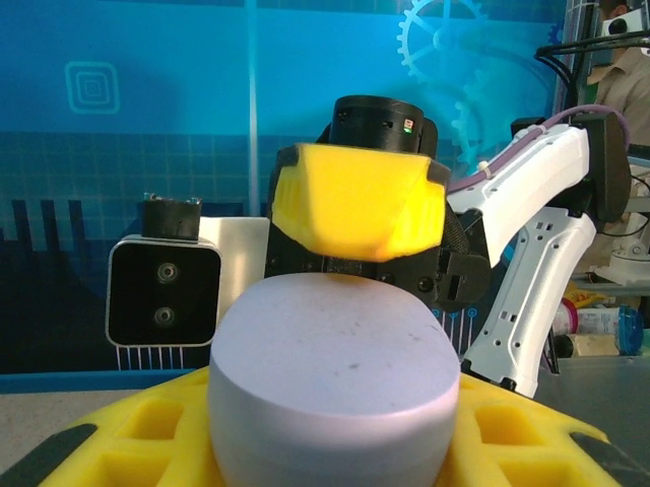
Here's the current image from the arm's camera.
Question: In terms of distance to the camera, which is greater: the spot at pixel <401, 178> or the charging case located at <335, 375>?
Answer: The spot at pixel <401, 178> is further away.

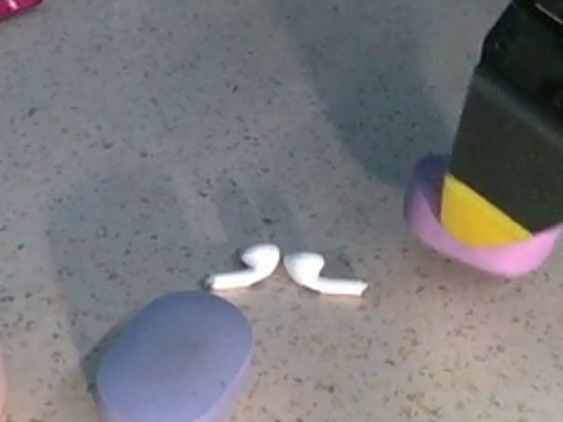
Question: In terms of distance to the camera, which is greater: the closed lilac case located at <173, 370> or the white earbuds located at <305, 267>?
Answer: The white earbuds is further away.

